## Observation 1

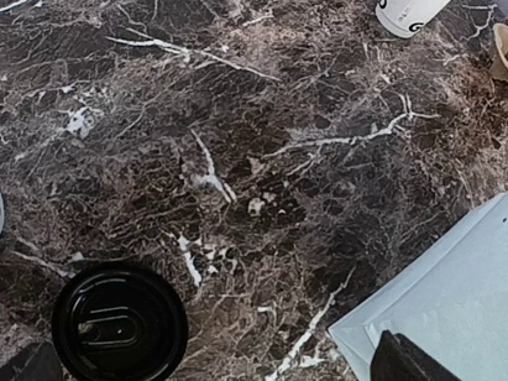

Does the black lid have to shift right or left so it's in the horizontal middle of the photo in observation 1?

right

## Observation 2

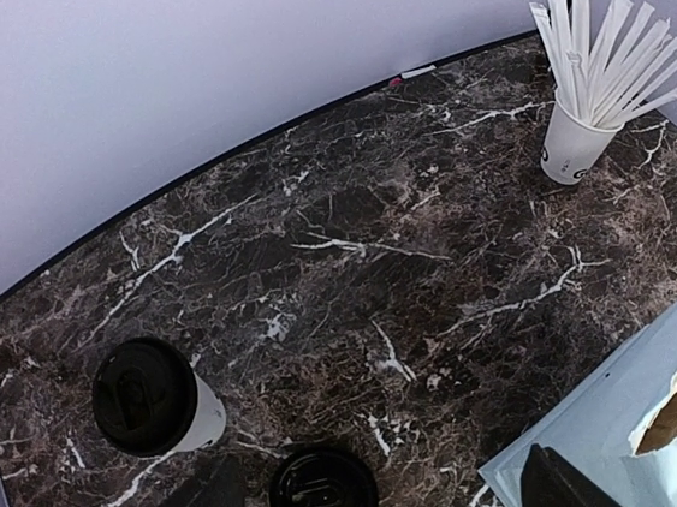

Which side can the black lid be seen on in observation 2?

left

